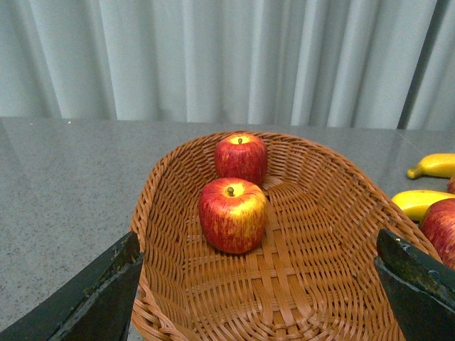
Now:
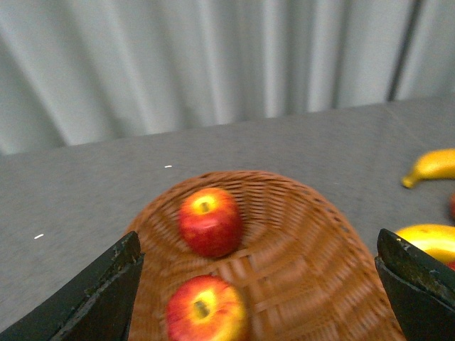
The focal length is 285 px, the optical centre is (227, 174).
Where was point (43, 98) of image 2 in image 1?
[110, 75]
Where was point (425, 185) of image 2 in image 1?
[427, 179]
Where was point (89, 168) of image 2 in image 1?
[134, 135]
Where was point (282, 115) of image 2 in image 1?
[305, 126]
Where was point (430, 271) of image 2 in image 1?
on the gripper
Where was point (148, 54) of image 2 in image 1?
[204, 52]
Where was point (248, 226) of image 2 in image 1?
[269, 178]
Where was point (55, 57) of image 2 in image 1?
[130, 43]
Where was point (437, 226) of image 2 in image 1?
[434, 191]
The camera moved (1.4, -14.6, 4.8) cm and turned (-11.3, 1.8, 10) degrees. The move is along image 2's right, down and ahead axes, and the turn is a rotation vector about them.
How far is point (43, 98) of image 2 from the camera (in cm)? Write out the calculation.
Match in image 1: (110, 75)
Lens distortion: small
Corrected for the turn = (110, 75) rotated by (11.3, -1.8, -10) degrees = (66, 31)
Parallax in y = 31 − 98 = -67 px
Pixels from centre = 31 − 174 = -143 px
Depth = (focal length × move down − pixels from centre × move ahead) / parallax = (285 × (-14.6) − (-143) × 4.8) / (-67) = (-4161 − (-686.4)) / (-67) = -3474.6 / (-67) = 51.9 cm
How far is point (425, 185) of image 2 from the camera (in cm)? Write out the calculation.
Match in image 1: (427, 179)
Lens distortion: small
Corrected for the turn = (427, 179) rotated by (11.3, -1.8, -10) degrees = (412, 88)
Parallax in y = 88 − 185 = -97 px
Pixels from centre = 88 − 174 = -86 px
Depth = (focal length × move down − pixels from centre × move ahead) / parallax = (285 × (-14.6) − (-86) × 4.8) / (-97) = (-4161 − (-412.8)) / (-97) = -3748.2 / (-97) = 38.6 cm
